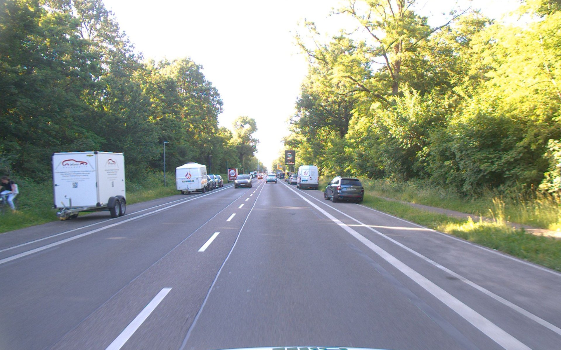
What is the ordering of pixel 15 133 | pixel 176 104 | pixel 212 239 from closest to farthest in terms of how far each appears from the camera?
pixel 212 239 < pixel 15 133 < pixel 176 104

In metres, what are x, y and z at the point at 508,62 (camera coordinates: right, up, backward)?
(9.34, 4.36, -19.74)

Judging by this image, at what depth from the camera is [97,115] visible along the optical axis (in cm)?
3779

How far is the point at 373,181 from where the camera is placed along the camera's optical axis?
1779 inches

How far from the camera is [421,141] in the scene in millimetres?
32546

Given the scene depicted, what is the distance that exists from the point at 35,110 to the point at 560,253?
31.1 metres

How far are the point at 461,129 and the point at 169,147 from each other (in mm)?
58600

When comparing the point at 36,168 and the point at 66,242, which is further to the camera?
the point at 36,168

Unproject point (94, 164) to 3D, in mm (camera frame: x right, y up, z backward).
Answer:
(-6673, 256, -16542)

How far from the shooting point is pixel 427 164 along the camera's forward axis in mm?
32053

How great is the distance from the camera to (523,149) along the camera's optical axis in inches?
776

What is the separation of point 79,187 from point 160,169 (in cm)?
5352

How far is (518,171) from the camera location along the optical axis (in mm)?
20069

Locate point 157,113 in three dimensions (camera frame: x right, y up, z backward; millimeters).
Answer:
(-17598, 7764, -64995)

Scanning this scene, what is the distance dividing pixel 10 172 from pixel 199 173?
17.8m

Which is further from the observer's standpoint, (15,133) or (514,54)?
(15,133)

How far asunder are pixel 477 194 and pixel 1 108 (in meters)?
28.5

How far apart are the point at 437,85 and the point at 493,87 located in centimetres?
2106

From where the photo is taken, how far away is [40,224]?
15950 millimetres

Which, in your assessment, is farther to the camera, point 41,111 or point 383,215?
point 41,111

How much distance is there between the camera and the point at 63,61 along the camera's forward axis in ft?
107

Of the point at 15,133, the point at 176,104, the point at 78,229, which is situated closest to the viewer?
the point at 78,229

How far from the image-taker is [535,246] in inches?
402
